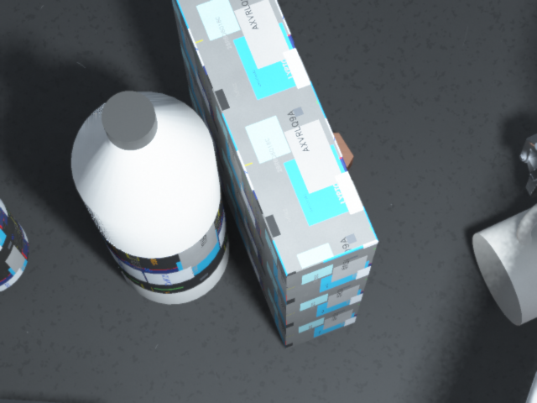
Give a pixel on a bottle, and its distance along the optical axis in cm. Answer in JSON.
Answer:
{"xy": [154, 194], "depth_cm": 77.2}

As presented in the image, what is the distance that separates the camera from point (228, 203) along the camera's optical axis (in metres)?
1.031

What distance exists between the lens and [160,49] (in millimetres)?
1073

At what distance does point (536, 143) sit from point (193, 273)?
25.7cm

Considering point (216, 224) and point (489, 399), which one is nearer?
point (216, 224)

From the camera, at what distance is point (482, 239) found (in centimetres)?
93.9

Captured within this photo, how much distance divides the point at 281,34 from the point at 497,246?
24.1 centimetres

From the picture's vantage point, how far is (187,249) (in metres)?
0.870

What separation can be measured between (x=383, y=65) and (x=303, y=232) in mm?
341

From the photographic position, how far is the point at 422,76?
106.4 cm

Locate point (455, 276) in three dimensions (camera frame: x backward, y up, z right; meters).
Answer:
(-1.019, -0.058, 0.145)

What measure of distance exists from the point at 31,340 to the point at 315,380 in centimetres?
22.0

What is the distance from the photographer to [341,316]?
3.153ft

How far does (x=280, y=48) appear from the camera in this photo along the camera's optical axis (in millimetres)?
792

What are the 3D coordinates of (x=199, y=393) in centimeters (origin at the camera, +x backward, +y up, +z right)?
(-99.6, -14.6, -5.3)

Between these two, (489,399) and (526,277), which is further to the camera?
(489,399)

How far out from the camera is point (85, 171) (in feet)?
2.573

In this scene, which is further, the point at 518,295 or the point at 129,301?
the point at 129,301
